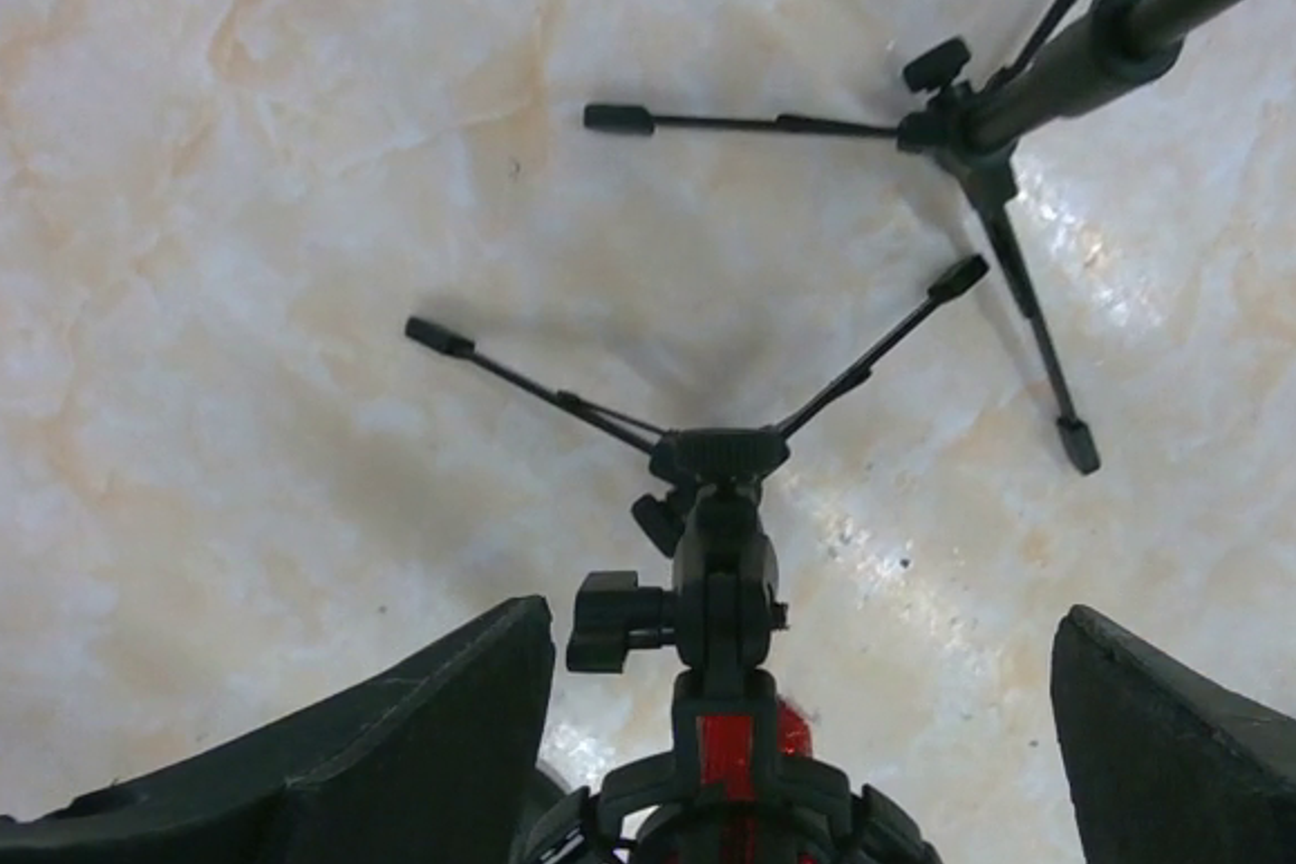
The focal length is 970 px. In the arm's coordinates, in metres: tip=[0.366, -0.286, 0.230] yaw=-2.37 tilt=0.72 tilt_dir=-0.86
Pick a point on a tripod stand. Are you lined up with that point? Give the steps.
Tripod stand: pixel (1075, 68)
Spot straight below the gripper: (784, 594)
Gap right in the picture ≈ 0.065 m
Gap up in the picture ≈ 0.104 m
Picture right, in the arm's axes = (cos(yaw), sin(yaw)) = (cos(-2.37), sin(-2.37)) = (-0.717, -0.697)
Picture up, in the arm's axes = (-sin(yaw), cos(yaw)) = (0.697, -0.717)
Move = gap right × picture right + gap up × picture up = 0.065 × (-0.717, -0.697) + 0.104 × (0.697, -0.717) = (0.026, -0.120) m
New position = tip + move = (0.366, -0.286) + (0.026, -0.120) = (0.392, -0.406) m
Length of the move = √(0.026² + (-0.120)²) = 0.123 m
Lined up (within 0.02 m)? 0.123 ≥ 0.02, so no
